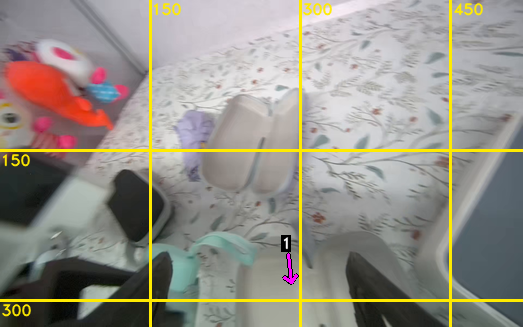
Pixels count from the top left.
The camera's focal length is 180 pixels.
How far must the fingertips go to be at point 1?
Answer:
I estimate 15.4 centimetres.
